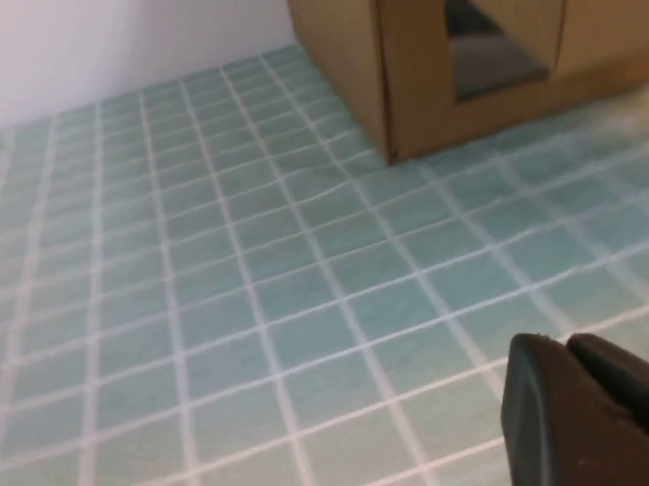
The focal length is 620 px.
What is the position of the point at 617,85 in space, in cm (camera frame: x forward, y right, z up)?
(46.2, 21.5, 12.2)

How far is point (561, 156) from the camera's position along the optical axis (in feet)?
1.367

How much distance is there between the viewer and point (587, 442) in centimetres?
7.8

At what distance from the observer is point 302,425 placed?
0.930 feet

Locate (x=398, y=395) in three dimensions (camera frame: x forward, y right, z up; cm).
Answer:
(28.8, 3.3, -6.8)

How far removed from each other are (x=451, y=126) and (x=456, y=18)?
0.074 m

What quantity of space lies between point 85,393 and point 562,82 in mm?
372

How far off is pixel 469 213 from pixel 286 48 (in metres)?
0.394

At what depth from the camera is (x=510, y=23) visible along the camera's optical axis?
270 millimetres

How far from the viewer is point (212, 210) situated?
1.481 ft

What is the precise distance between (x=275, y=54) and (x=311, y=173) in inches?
11.00

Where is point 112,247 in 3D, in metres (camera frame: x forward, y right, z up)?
(0.437, -0.151, 0.001)

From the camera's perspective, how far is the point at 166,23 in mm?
654

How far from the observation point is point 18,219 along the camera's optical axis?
0.498 m

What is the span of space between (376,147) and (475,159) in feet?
0.250

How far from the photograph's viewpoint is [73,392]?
1.076 feet

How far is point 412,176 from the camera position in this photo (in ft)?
1.422

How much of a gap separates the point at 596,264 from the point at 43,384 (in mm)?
304
